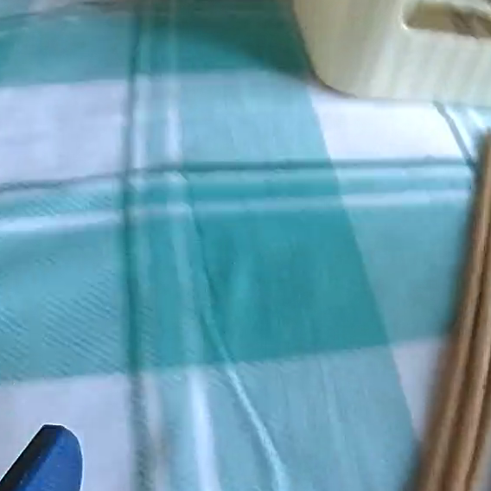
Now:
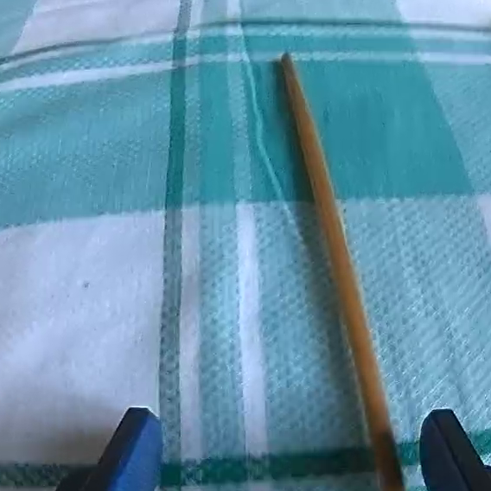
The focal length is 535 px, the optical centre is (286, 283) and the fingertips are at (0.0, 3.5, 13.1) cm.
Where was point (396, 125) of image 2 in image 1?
[322, 279]
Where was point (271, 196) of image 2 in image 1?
[216, 357]
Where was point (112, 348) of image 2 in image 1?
out of view
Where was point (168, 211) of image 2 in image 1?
[129, 373]
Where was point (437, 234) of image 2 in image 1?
[359, 386]
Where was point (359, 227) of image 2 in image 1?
[292, 383]
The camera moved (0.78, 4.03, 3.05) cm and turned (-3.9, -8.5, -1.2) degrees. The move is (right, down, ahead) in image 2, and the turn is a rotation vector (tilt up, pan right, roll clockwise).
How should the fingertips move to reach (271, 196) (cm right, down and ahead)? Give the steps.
In image 1: (216, 357)
Lens distortion: small
Corrected for the turn = (216, 357) rotated by (3.9, 8.5, 1.2) degrees = (295, 319)
Shift in y = 319 - 196 = 123 px
Pixels from centre = 319 - 283 = 36 px
Depth = (focal length × move down - pixels from centre × move ahead) / shift = (535 × 4.03 - 36 × 3.05) / 123 = (2156.05 - 109.8) / 123 = 2046.25 / 123 = 16.6 cm
Right of the camera = (x - centre x) × depth / focal length = (271 - 286) × 16.6 / 535 = -0.5 cm
Down from the camera = (y - centre y) × depth / focal length = (196 - 283) × 16.6 / 535 = -2.7 cm
Offset = (right, down, depth) - fingertips = (-0.5, -2.7, 16.6) - (0.0, 3.5, 13.1) = (-0.5, -6.2, 3.5) cm
Would closing now pinch that exact spot? no
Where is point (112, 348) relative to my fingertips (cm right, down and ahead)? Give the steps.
In image 1: out of view, so can't triangulate
Estimated depth ≈ 13.7 cm
Right of the camera ≈ -4.7 cm
Down from the camera ≈ 1.7 cm
Offset = (right, down, depth) - fingertips = (-4.7, 1.7, 13.7) - (0.0, 3.5, 13.1) = (-4.7, -1.8, 0.6) cm
Would closing now pinch that exact spot? maybe
